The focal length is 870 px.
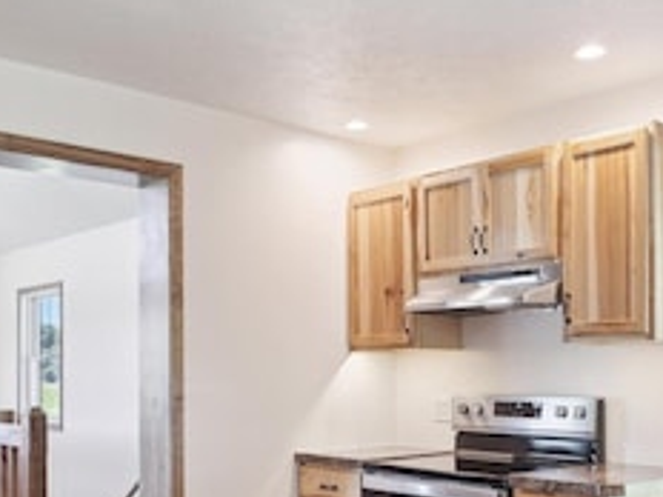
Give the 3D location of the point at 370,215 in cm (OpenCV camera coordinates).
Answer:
(20, -14, 435)

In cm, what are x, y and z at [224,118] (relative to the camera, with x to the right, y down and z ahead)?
(-48, -56, 409)

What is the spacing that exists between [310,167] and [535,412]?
1623mm

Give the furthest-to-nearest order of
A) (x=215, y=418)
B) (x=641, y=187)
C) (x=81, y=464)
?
(x=81, y=464)
(x=215, y=418)
(x=641, y=187)

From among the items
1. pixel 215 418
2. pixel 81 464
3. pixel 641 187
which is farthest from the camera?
pixel 81 464

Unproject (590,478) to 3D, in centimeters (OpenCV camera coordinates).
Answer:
(91, 81, 294)

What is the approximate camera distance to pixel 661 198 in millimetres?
3212

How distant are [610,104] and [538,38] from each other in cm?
69

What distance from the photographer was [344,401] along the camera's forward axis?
434 centimetres

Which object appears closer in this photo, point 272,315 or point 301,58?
point 301,58

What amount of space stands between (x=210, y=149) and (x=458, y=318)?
141 cm

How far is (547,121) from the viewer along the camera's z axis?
3.98 metres

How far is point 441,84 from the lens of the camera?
3.70 m

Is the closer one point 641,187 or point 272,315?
point 641,187

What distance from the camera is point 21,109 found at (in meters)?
3.48

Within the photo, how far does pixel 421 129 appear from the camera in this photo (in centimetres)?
438

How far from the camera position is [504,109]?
13.3ft

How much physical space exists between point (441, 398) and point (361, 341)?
497 millimetres

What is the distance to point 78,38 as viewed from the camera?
10.6ft

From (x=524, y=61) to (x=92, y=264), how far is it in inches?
174

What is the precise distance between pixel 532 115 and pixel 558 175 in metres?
0.64

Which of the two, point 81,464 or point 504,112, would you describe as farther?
point 81,464

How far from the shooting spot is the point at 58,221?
706 centimetres
